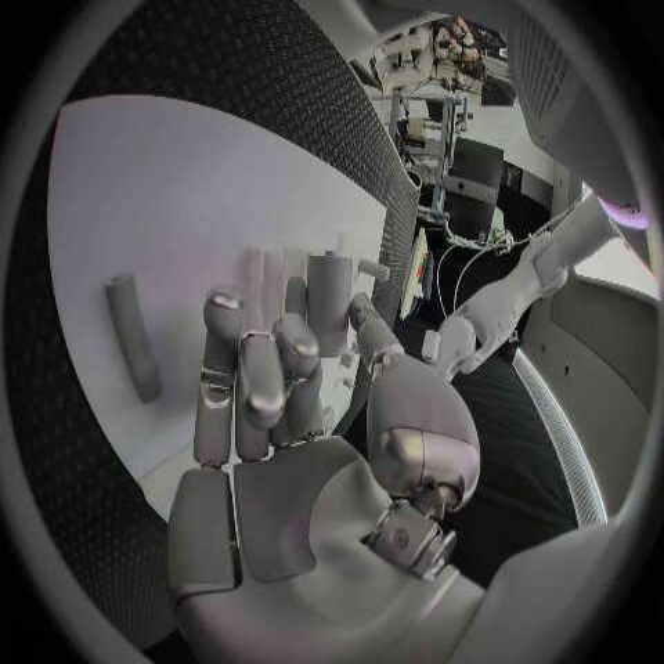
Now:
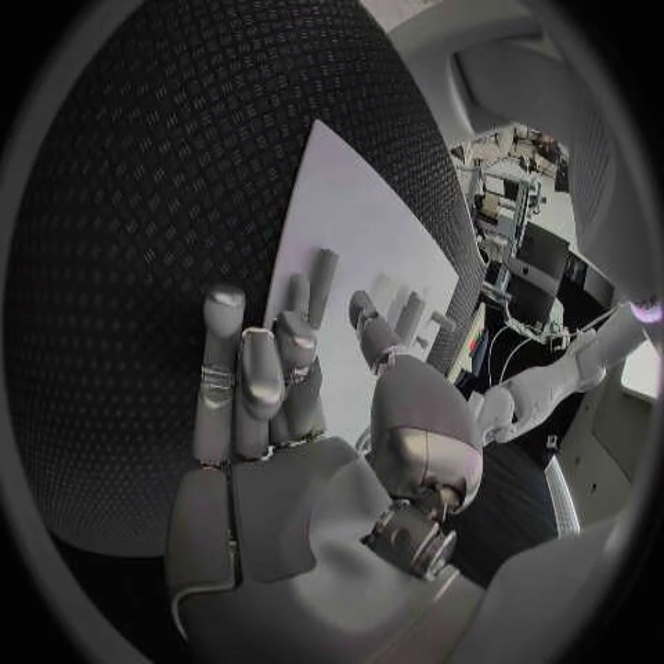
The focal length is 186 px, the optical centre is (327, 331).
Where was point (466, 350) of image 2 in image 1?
[415, 278]
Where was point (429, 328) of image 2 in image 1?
[362, 281]
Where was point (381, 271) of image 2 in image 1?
[250, 249]
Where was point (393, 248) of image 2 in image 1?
[263, 205]
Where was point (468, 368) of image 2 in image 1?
[419, 294]
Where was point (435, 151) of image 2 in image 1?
[316, 52]
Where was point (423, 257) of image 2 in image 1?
[327, 200]
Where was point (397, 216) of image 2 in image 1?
[258, 155]
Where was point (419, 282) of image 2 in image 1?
[329, 235]
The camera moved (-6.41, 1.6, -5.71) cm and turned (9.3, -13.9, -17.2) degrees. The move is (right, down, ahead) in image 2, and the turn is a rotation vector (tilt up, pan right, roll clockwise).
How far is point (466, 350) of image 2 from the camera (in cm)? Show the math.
Same point in image 1: (415, 278)
Lens distortion: too large to triangulate
Depth by eye ≈ 129.3 cm
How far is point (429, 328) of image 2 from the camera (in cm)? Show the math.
Same point in image 1: (362, 281)
Lens distortion: too large to triangulate
Depth by eye ≈ 31.5 cm
